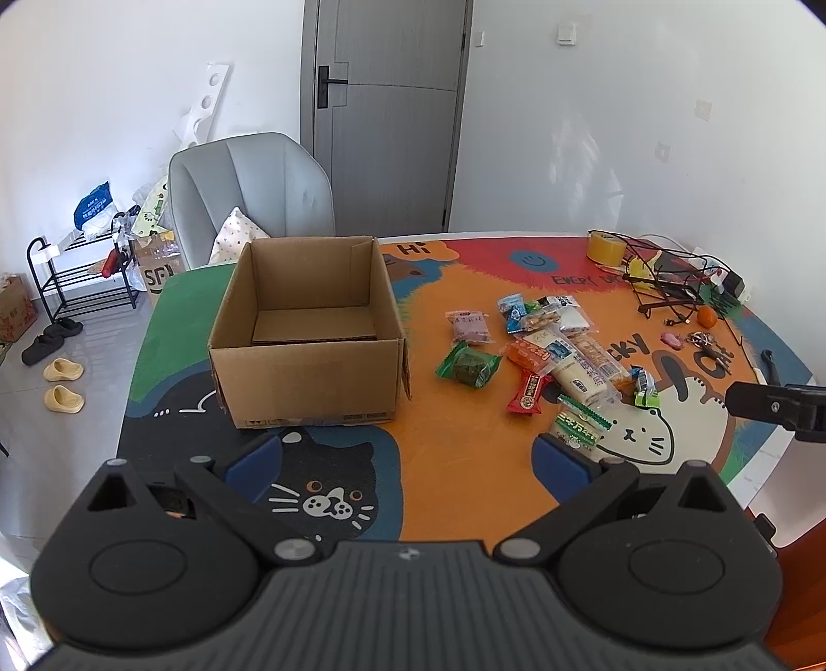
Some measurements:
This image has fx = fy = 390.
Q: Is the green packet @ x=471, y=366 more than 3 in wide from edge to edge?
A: Nope.
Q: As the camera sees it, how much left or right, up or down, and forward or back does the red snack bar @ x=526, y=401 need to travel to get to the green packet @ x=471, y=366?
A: 2.1 in to the left; 1.3 in up; 0.6 in forward.
